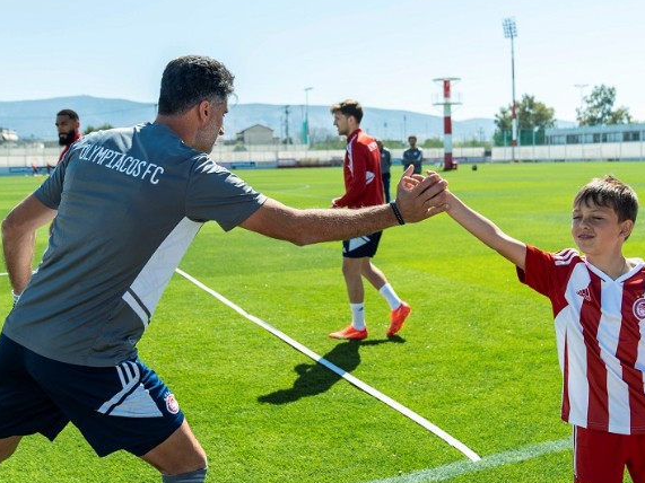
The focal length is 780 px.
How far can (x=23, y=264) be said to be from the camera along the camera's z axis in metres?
3.48

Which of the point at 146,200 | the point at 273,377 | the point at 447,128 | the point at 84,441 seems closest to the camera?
the point at 146,200

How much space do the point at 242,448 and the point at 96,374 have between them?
2.19 m

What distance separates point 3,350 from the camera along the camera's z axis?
9.73ft

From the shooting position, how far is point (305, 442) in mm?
4831

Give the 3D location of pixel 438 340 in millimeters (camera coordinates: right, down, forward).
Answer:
(1110, 943, 7354)

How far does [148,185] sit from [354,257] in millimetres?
5088

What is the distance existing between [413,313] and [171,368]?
3063 mm

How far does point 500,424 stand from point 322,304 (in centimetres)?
456

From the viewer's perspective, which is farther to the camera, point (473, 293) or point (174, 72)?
point (473, 293)

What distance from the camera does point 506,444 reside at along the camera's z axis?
463 cm

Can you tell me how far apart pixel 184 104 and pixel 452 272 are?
8883 mm

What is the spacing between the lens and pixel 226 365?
265 inches

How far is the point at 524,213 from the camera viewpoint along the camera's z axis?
67.1ft

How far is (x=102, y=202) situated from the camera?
2.75 metres

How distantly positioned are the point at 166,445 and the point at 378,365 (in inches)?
156

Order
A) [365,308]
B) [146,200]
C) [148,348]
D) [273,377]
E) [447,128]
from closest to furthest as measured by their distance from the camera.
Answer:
[146,200] < [273,377] < [148,348] < [365,308] < [447,128]

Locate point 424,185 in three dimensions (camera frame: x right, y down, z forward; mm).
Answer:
(396, -217, 3018)

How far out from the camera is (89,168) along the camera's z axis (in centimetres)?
282

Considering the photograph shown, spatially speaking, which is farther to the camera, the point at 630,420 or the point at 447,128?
the point at 447,128

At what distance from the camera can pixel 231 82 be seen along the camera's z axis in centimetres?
302

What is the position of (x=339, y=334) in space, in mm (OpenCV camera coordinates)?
(167, 908, 7563)
